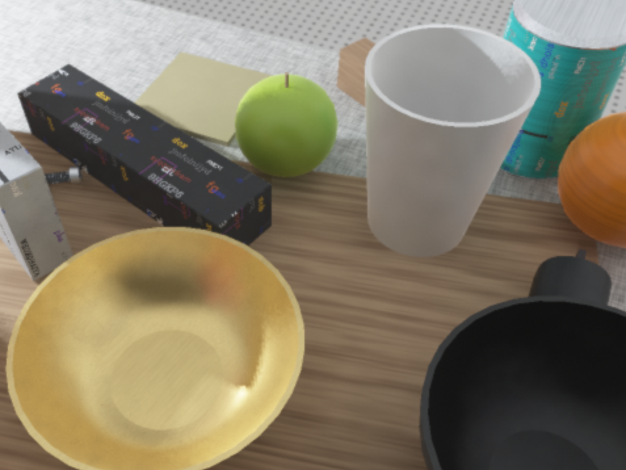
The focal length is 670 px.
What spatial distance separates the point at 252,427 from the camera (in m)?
0.315

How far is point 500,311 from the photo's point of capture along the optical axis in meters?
0.331

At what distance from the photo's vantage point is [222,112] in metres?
0.511

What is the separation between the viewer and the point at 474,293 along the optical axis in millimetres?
412

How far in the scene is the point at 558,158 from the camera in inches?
18.21

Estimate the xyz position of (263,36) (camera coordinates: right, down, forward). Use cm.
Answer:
(-4.4, -17.3, 59.0)

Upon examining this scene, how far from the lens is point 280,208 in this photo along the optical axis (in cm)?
45.2

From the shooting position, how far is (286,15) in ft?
7.268

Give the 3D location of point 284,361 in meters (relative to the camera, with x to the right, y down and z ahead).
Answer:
(-0.015, 0.064, 0.340)

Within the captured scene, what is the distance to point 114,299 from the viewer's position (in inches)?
14.79

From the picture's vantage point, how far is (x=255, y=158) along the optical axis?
0.442 m

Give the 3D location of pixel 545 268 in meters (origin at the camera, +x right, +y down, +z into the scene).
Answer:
(0.127, 0.019, 0.382)
